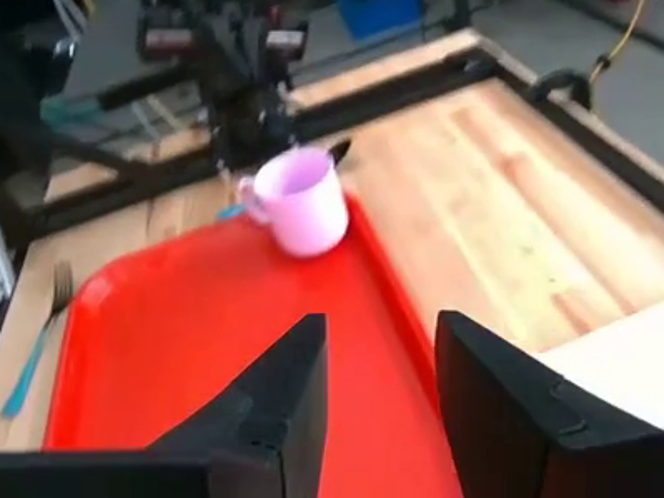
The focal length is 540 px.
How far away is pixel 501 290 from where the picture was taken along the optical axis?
0.503 metres

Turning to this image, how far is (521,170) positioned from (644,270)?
0.193 meters

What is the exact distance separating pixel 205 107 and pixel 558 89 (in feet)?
1.527

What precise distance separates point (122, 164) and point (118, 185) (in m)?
0.040

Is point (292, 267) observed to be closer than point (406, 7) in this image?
Yes

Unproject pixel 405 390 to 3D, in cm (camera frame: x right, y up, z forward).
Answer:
(6.1, -11.8, 45.1)

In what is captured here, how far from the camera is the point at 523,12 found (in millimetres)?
3087

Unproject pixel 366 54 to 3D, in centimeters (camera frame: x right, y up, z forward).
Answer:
(20.4, 113.6, 313.2)

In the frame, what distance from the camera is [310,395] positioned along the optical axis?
0.074m

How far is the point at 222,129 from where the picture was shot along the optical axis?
74.1cm

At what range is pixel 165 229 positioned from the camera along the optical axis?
727 mm

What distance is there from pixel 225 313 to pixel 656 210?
0.445 m

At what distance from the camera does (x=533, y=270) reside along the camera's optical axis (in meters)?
0.511

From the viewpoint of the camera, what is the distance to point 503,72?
31.08 inches

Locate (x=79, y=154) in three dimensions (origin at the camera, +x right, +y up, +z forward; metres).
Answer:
(-0.370, 0.139, 0.781)

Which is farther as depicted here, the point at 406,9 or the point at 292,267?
the point at 406,9

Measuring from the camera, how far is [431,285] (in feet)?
1.741

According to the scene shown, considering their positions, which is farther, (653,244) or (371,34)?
(371,34)

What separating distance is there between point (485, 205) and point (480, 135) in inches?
5.69

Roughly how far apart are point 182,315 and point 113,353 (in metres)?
0.081

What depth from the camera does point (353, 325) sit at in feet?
1.698

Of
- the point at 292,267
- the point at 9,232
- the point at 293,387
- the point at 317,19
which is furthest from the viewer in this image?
the point at 317,19

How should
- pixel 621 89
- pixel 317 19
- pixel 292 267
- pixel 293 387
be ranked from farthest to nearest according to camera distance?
pixel 317 19
pixel 621 89
pixel 292 267
pixel 293 387
